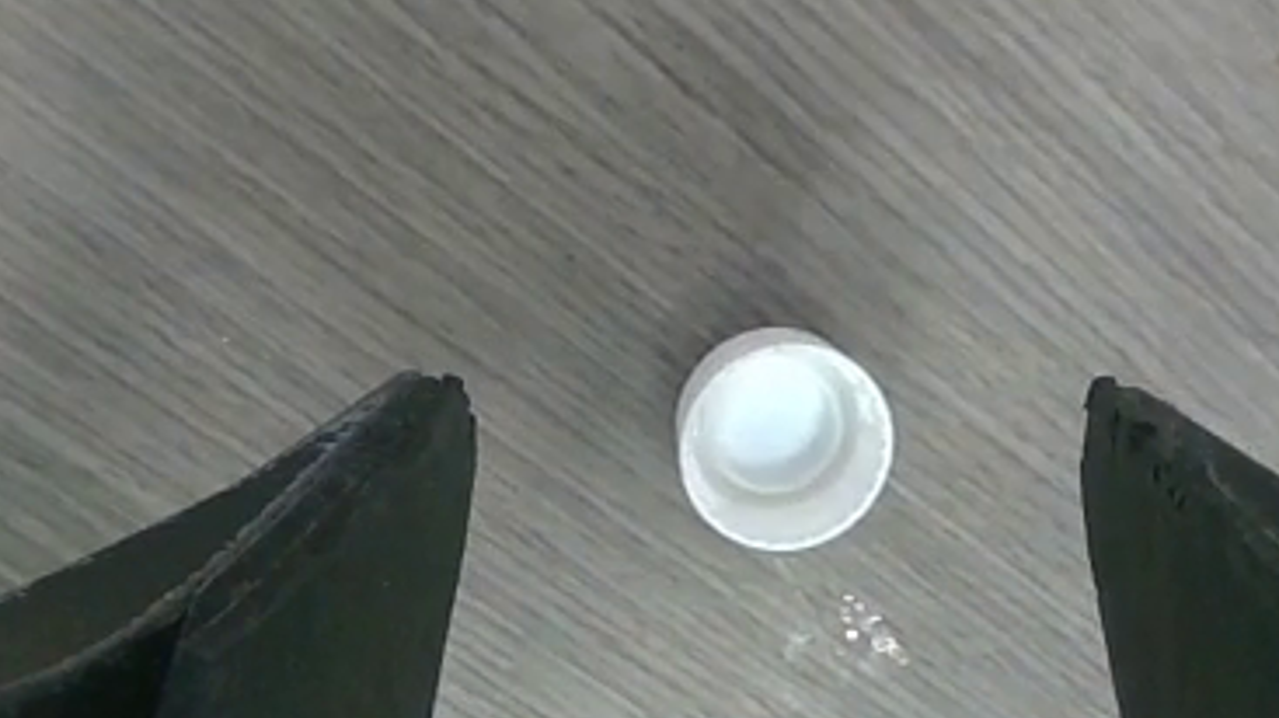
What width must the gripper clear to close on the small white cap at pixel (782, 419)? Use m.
0.031
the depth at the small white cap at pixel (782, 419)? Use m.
0.197
